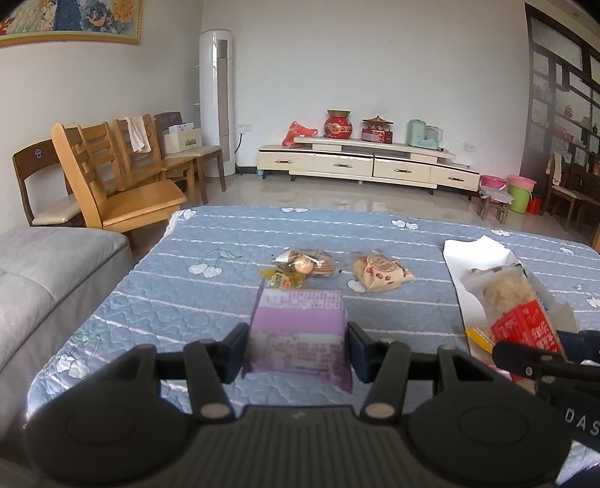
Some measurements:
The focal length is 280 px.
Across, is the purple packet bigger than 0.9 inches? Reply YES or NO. YES
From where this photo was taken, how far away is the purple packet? About 5.0 inches
